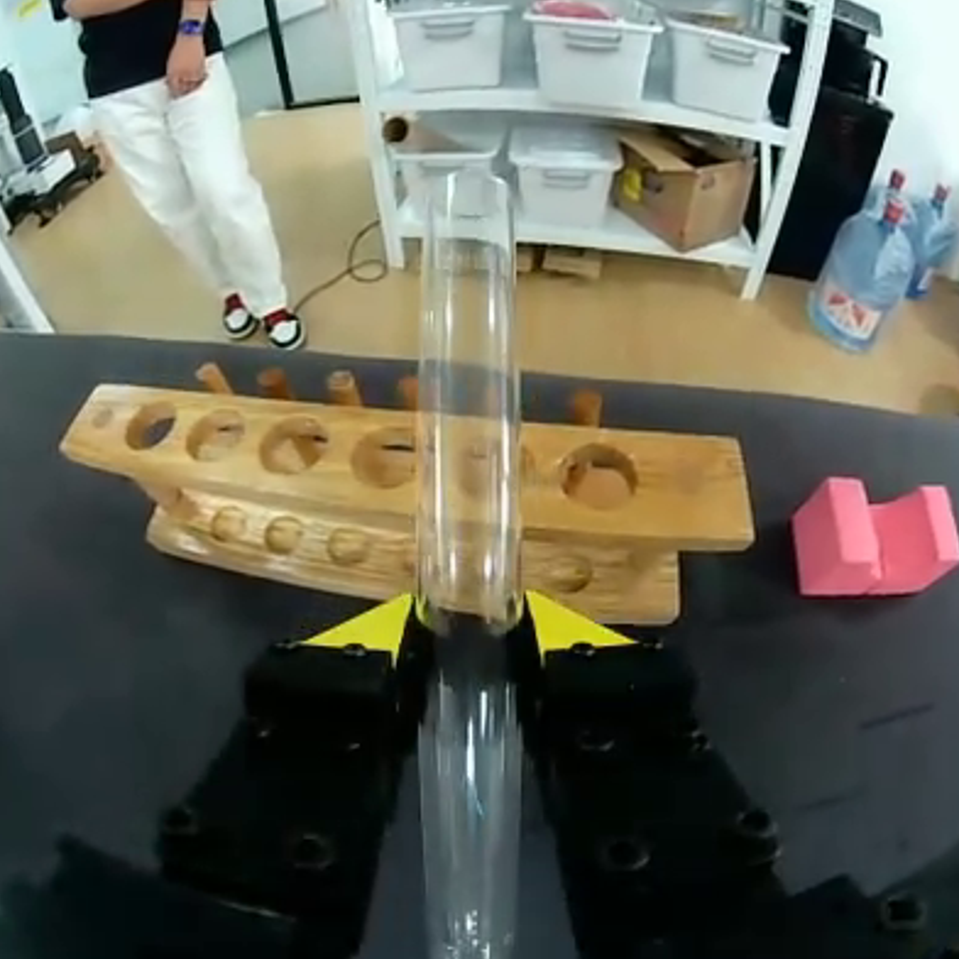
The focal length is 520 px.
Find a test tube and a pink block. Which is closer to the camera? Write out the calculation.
Test tube: at (470, 380), depth: about 10.7 cm
Pink block: at (835, 524), depth: about 17.6 cm
Comparison: 10.7 < 17.6
Closer to the camera: test tube
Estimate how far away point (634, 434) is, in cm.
14.8
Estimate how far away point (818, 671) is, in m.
0.169
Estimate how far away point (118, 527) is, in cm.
22.1
